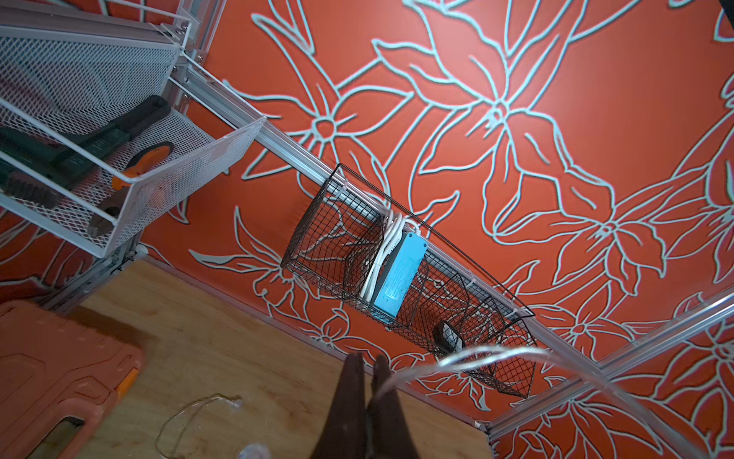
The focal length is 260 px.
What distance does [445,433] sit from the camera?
75.5cm

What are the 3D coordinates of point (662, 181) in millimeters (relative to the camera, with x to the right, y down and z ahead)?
(565, -74, 498)

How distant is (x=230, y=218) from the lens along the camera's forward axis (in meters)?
0.545

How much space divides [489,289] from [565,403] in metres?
0.535

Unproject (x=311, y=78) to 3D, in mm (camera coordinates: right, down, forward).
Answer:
(-98, -220, 421)

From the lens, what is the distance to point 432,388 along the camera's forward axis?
0.823 m

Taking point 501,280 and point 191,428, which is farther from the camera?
point 501,280

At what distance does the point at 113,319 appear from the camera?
17.95 inches

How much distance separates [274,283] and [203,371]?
205 millimetres

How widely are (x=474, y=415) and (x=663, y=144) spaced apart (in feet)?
2.915

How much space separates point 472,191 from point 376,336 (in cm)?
44.7

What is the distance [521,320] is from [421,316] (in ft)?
0.775

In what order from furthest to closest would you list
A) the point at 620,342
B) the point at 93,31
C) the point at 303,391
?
the point at 620,342, the point at 303,391, the point at 93,31

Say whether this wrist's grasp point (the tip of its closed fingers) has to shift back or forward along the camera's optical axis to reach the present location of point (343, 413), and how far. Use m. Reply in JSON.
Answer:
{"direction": "back", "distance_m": 0.028}

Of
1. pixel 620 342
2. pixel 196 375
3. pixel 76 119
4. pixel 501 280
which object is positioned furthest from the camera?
pixel 620 342

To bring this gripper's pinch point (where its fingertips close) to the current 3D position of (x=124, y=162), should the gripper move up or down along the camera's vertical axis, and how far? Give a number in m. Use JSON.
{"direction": "up", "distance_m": 0.110}

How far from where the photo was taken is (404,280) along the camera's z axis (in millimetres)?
477

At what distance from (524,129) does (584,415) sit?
32.16 inches

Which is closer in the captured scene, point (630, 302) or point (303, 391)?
point (303, 391)

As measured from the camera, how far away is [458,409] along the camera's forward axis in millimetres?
865

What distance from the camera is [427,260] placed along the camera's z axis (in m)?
0.549

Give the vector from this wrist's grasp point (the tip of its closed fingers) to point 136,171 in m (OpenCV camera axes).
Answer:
(-0.238, -0.098, 0.165)

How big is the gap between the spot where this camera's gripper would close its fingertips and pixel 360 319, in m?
0.622

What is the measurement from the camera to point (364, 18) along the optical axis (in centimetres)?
38.3

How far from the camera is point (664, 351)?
682 mm

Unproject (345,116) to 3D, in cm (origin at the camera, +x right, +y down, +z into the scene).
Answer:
(-4.4, -17.2, 44.8)

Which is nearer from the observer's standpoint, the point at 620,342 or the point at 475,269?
the point at 475,269
